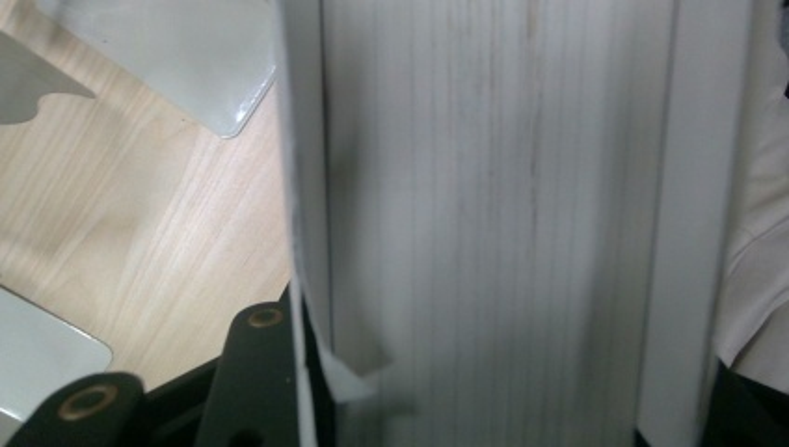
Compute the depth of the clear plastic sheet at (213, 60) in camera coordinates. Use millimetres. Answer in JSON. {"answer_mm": 249}
